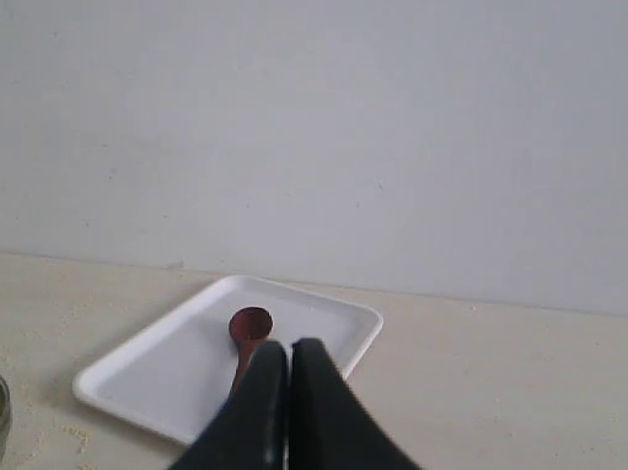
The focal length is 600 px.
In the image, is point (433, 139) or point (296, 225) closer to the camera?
point (433, 139)

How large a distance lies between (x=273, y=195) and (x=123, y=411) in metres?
0.296

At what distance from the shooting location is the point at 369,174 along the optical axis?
0.654 m

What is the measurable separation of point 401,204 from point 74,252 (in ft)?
1.313

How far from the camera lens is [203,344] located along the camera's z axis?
57.3 cm

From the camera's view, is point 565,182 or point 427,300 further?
point 427,300

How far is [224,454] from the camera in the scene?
0.077 m

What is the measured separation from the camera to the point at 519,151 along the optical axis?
2.050 feet

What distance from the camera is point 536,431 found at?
493mm

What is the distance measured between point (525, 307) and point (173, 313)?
1.276 feet

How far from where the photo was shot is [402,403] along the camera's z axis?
513mm

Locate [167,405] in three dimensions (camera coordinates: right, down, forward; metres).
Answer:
(-0.117, 0.136, 0.484)

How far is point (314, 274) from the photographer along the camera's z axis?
713 mm

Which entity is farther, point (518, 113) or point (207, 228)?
point (207, 228)

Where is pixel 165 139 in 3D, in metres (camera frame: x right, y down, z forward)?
(-0.165, -0.107, 0.667)

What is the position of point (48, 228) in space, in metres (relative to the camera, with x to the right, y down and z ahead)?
(-0.323, -0.008, 0.730)

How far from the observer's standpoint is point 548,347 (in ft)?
2.021

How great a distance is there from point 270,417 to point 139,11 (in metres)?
0.610

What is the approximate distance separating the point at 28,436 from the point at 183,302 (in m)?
0.233

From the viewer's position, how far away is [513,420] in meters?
0.502

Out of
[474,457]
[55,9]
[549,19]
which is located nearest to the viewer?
[474,457]

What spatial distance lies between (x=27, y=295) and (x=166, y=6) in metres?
0.339

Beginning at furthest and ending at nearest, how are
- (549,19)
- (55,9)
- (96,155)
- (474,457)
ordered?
1. (96,155)
2. (55,9)
3. (549,19)
4. (474,457)
